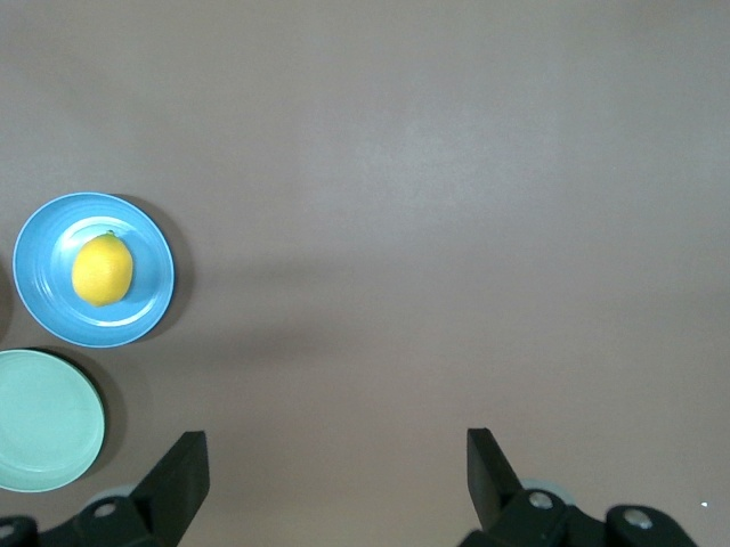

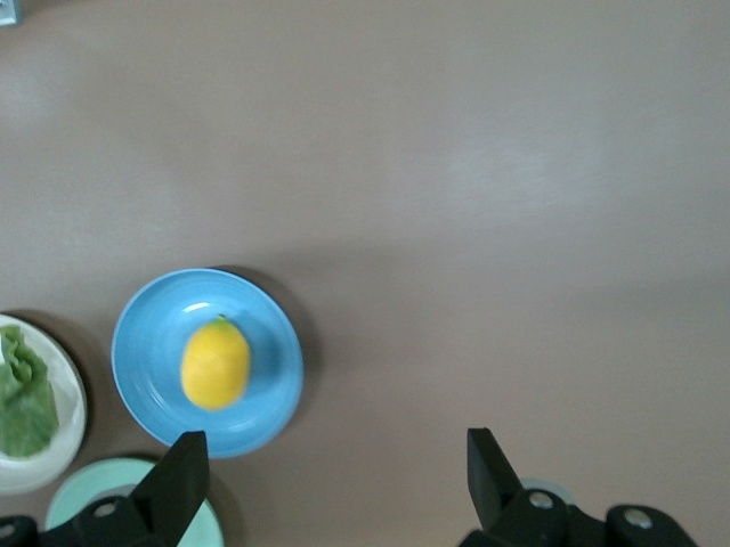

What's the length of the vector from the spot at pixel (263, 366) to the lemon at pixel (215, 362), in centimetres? 6.1 centimeters
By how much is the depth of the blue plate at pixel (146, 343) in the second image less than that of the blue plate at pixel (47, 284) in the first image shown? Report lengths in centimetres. 10.2 centimeters
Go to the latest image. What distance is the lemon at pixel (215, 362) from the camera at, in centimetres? 40.6 centimeters
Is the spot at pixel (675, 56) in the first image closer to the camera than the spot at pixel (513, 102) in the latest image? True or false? false
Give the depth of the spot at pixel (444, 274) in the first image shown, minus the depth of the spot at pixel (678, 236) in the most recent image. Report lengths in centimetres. 16.9 centimeters
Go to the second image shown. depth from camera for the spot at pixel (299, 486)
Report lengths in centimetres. 47.8 centimeters
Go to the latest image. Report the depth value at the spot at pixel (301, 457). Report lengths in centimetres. 47.4 centimeters
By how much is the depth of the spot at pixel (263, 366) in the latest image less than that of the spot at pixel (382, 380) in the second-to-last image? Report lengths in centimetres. 14.6 centimeters
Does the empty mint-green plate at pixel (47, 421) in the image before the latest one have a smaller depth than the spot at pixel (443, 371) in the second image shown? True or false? false
